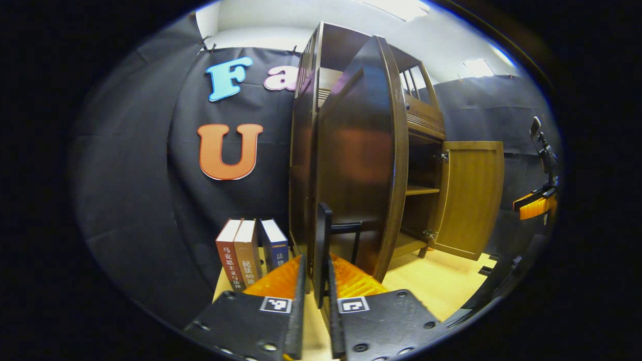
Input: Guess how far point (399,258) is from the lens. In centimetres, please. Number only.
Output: 59.9
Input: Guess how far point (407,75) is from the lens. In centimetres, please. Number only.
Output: 64.9
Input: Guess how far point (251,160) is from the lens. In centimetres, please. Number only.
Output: 70.6
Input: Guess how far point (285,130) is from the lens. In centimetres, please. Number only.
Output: 75.9
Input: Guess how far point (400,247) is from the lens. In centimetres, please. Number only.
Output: 56.8
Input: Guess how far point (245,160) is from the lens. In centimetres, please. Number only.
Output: 69.4
